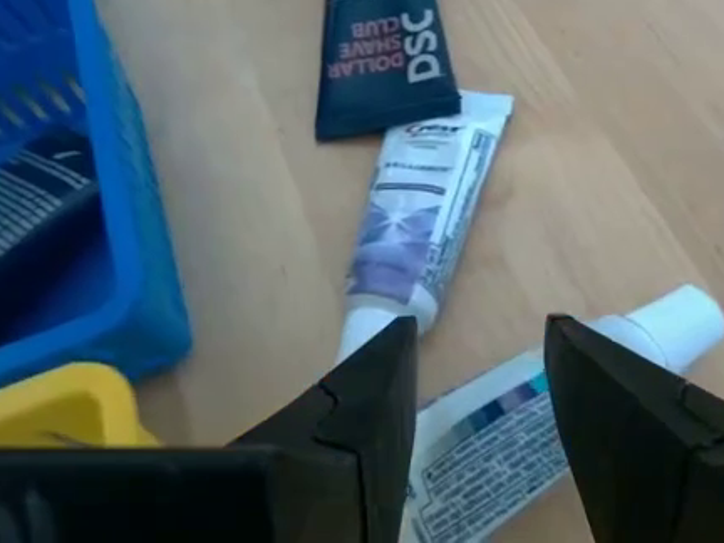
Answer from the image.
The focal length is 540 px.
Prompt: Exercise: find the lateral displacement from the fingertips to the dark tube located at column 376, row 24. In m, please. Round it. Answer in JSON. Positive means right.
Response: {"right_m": -0.03}

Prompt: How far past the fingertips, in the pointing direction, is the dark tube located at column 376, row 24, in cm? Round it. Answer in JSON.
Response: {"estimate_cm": 9}

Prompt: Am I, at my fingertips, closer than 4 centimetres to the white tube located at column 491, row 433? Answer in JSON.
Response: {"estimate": true}

